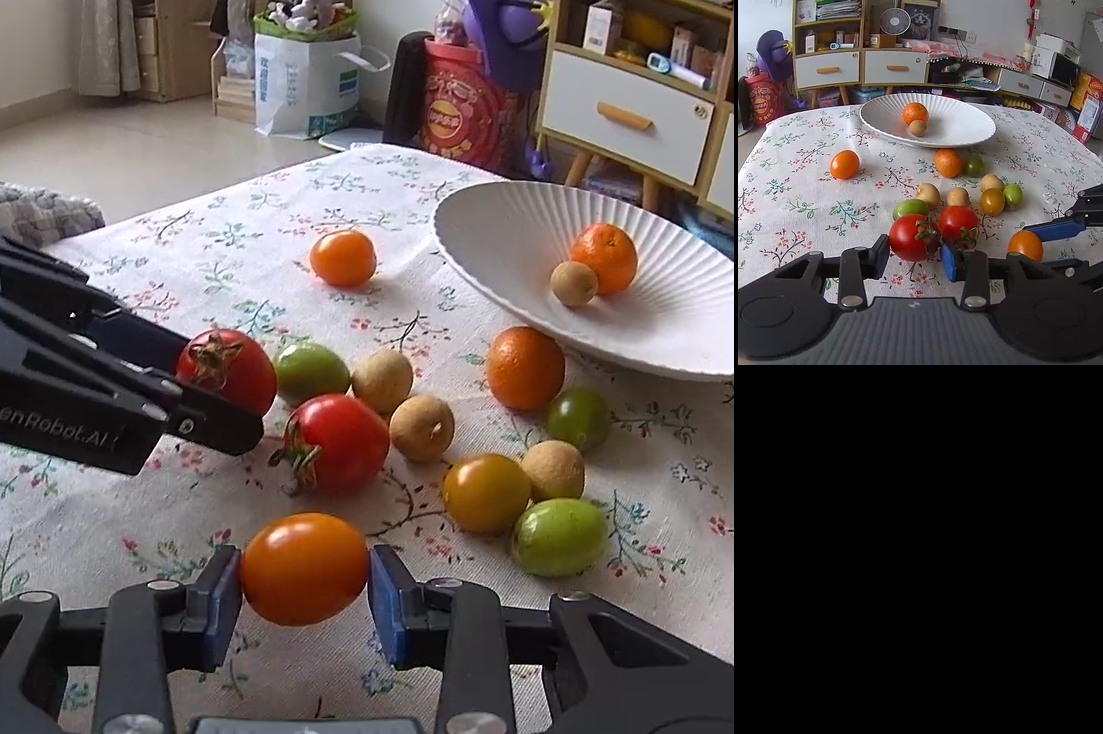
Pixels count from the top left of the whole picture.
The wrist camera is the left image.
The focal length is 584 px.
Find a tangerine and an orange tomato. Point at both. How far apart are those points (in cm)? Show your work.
Tangerine: pixel (607, 258), depth ≈ 28.8 cm
Orange tomato: pixel (305, 570), depth ≈ 13.1 cm
Difference in the image plane ≈ 21.3 cm
Depth difference = 28.8 − 13.1 = 15.7 cm
Straight-line distance = √(difference in the image plane² + depth difference²) = √(21.3² + 15.7²) = 26.5 cm
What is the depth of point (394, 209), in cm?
40.6
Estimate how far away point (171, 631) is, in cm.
9.4
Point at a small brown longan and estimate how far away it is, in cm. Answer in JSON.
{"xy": [573, 284], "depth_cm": 28.9}
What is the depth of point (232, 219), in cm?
39.1
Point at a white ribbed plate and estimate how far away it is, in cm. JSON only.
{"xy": [700, 331], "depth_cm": 26.8}
